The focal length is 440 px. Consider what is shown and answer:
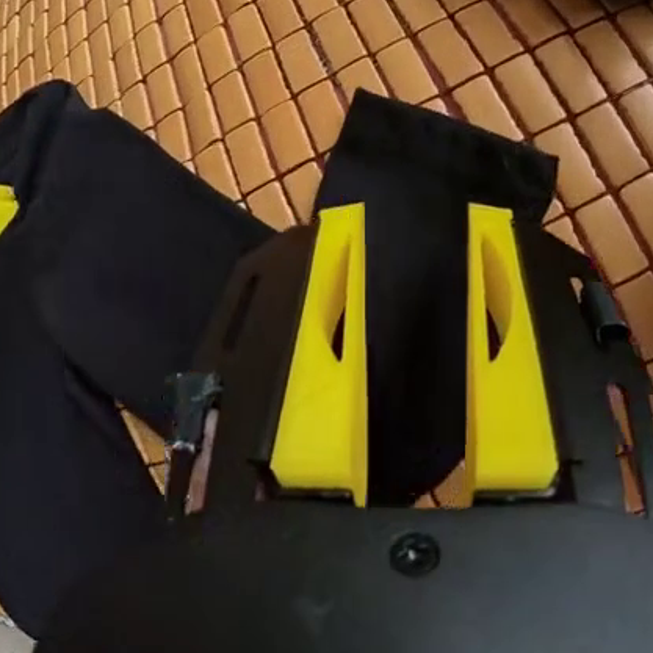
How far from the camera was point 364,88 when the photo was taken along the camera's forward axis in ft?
0.614

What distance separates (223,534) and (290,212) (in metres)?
0.178

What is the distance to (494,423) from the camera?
6.7cm

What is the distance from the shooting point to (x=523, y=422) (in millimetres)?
67

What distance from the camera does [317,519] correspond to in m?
0.057

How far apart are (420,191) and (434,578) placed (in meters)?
0.165

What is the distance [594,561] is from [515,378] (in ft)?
0.111

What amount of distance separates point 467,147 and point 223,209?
12.6 centimetres

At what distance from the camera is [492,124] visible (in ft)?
0.549

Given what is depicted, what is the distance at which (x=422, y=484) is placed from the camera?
0.650 ft

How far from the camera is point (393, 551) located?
5.3 cm

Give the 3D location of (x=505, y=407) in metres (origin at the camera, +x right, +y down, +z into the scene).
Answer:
(0.028, 0.014, 0.069)

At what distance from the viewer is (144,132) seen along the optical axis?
0.784 feet

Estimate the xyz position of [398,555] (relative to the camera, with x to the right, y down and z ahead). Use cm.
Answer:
(0.8, 2.9, 5.3)

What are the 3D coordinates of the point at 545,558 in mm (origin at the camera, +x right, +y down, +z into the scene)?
(25, 30, 47)

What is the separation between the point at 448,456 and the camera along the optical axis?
19.2 cm

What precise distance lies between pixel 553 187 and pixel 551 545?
156 mm
